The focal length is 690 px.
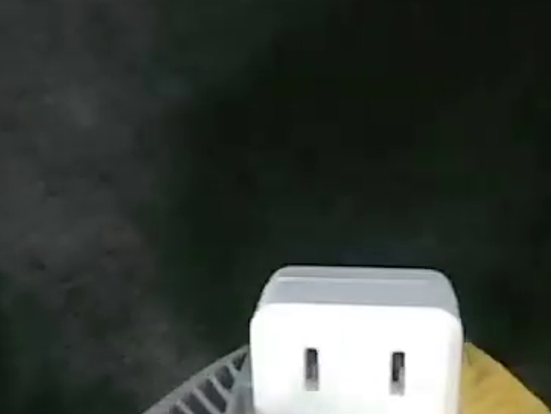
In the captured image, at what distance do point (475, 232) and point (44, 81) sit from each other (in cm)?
7.0

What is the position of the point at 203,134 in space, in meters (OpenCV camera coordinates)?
(-0.011, -0.011, 0.107)

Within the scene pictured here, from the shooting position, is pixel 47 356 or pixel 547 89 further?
pixel 47 356

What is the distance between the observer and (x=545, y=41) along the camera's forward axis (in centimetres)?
10.0

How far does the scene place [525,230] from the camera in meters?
0.11

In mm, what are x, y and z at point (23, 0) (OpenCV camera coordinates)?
(-35, -29, 102)

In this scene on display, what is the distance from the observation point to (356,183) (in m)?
0.11

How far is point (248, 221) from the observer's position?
0.11 metres

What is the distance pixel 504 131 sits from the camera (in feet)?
0.34

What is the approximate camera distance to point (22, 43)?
0.342 ft

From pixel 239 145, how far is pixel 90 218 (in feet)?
0.09

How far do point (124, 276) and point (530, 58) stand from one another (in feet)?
0.24

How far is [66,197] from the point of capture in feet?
0.37

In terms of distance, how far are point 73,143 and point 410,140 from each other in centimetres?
5.1

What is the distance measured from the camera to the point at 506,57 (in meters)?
0.10

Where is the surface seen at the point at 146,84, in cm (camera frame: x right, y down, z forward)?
(-1.9, -1.8, 10.5)

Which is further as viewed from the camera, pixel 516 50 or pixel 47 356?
pixel 47 356

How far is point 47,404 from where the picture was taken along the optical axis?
12.5 centimetres
